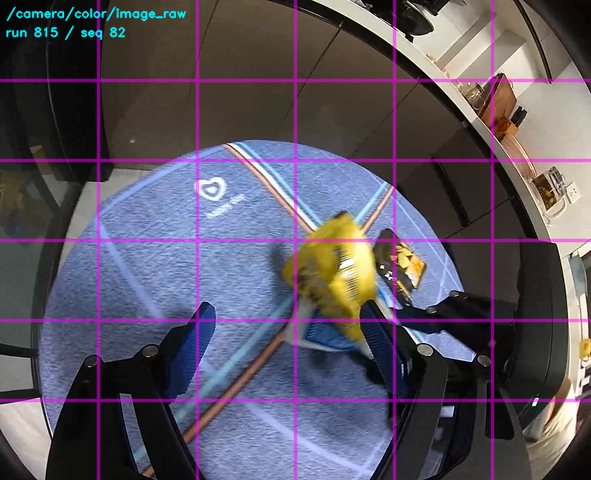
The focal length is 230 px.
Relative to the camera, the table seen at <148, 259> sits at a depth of 14.5 centimeters.
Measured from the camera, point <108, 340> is 10.9 centimeters away.
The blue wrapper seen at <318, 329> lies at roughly 16.1 centimeters from the camera.
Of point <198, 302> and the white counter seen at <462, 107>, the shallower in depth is point <198, 302>.
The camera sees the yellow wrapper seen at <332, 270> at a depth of 15.1 centimeters.
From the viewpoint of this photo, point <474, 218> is 61.4 centimeters away.
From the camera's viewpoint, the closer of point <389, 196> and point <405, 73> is point <389, 196>.
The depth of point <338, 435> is 14.2 centimeters.
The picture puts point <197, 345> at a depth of 8.1 centimeters.
